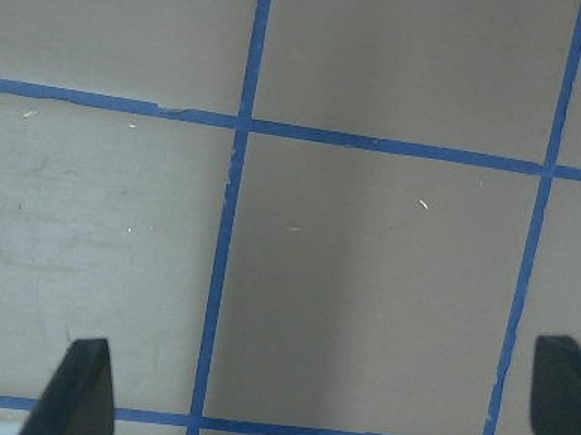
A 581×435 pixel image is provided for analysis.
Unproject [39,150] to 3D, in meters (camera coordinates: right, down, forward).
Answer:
(-0.181, -0.049, 0.499)

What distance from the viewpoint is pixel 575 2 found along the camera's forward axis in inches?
20.59

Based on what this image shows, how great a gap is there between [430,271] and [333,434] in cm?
15.3

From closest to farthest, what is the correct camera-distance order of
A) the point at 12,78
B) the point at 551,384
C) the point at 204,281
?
the point at 551,384
the point at 12,78
the point at 204,281

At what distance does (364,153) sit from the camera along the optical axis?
52.7 centimetres

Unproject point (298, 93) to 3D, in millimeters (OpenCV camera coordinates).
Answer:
(6, -92, 513)

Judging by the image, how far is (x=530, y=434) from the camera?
59.2cm

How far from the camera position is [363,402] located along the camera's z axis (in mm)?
569

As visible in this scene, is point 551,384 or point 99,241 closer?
point 551,384

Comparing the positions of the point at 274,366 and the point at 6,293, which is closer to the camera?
the point at 6,293

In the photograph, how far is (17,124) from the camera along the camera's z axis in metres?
0.493

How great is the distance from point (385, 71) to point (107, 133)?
0.210 meters

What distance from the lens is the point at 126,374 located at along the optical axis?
54.1 cm

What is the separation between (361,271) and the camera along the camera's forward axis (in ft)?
1.792

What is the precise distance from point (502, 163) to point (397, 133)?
8.6 centimetres

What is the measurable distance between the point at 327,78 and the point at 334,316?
0.602ft

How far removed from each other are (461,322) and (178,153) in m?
0.259

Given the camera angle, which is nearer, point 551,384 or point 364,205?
point 551,384

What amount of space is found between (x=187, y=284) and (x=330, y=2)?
23.5 cm

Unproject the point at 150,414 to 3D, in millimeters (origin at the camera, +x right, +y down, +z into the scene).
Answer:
(-109, 154, 550)

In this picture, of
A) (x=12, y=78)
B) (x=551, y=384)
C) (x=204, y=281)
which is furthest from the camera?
(x=204, y=281)

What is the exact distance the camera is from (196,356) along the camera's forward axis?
21.42 inches

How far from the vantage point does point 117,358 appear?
0.537 metres
